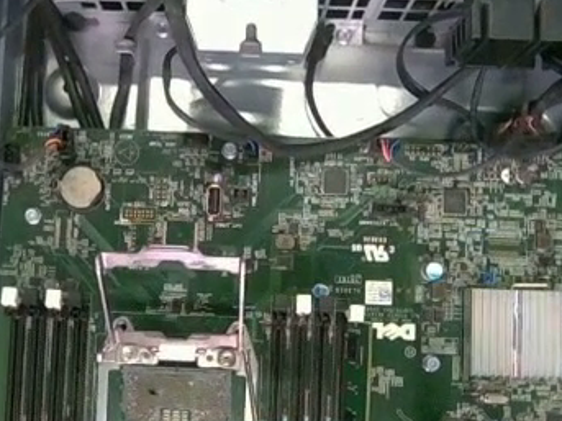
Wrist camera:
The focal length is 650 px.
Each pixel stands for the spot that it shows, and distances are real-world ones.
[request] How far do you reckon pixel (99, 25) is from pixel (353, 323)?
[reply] 20.1 cm
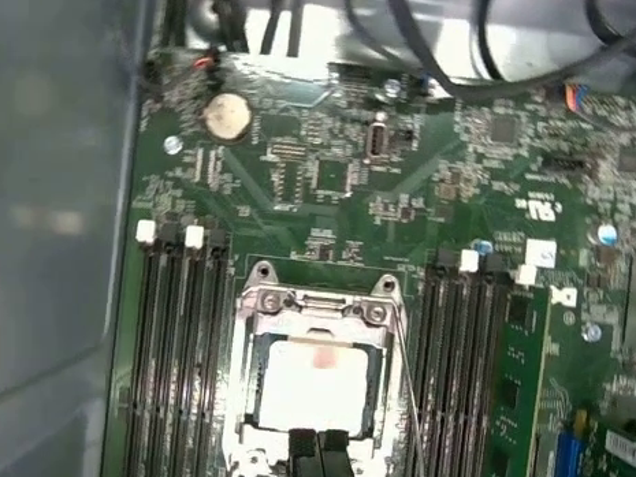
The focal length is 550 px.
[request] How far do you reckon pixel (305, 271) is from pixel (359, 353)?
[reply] 4.2 cm
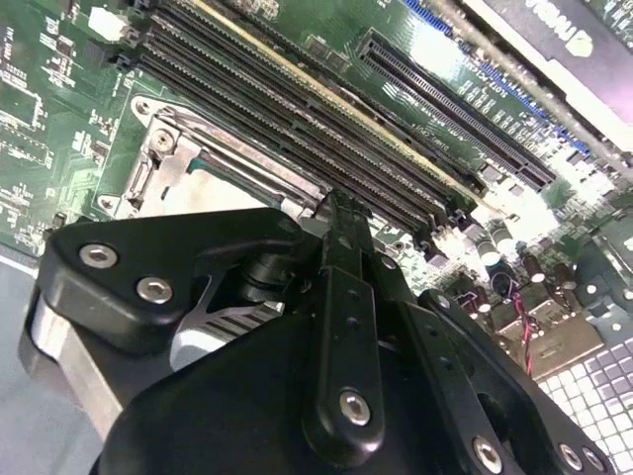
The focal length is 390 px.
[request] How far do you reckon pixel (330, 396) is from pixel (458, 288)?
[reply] 15.1 cm
